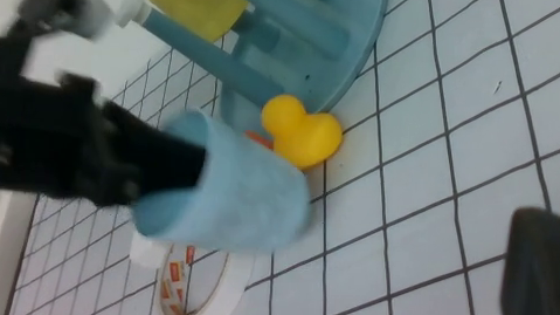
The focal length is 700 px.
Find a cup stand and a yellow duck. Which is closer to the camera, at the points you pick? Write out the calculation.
Cup stand: pixel (354, 2), depth: about 46.9 cm
Yellow duck: pixel (303, 131), depth: about 41.2 cm
Comparison: 41.2 < 46.9
Answer: yellow duck
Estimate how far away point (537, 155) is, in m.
0.314
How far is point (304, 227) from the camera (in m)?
0.403
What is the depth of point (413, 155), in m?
0.371
